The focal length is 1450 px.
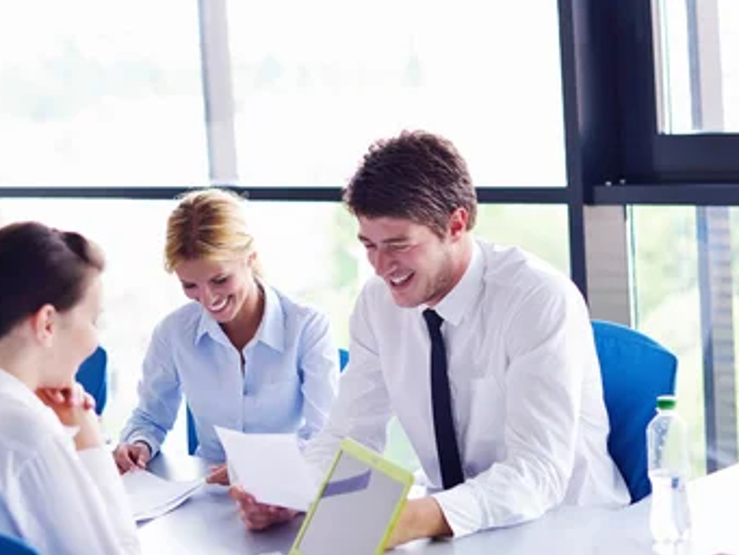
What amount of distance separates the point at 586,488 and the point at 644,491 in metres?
0.14

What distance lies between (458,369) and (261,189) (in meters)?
1.68

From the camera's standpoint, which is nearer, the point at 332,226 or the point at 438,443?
the point at 438,443

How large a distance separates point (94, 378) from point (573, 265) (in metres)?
1.28

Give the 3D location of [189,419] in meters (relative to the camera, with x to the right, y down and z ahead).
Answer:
(-0.46, 0.36, 3.71)

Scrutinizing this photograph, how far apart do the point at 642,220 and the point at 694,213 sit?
0.48ft

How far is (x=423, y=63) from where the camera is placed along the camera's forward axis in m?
4.18

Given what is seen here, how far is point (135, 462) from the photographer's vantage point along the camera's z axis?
10.4ft

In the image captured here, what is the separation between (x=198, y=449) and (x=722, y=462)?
133 centimetres

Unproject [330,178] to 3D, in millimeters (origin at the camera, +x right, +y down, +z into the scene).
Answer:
(-119, -301, 4423)

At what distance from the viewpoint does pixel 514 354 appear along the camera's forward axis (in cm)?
281

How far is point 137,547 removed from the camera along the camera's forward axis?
218 centimetres

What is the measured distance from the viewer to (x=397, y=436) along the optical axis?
14.2 ft

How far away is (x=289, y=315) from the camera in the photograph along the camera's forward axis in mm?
3547

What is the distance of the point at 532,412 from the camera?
2688mm

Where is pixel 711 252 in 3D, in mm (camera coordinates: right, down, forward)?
(851, -63, 3641)

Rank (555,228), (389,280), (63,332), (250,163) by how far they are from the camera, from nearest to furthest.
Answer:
(63,332) → (389,280) → (555,228) → (250,163)

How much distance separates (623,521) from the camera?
2.49m

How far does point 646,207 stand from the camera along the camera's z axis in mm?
3729

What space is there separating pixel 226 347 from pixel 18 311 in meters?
1.33

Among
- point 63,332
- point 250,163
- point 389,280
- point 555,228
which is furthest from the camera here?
point 250,163

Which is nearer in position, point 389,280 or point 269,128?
point 389,280

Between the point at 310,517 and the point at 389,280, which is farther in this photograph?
the point at 389,280
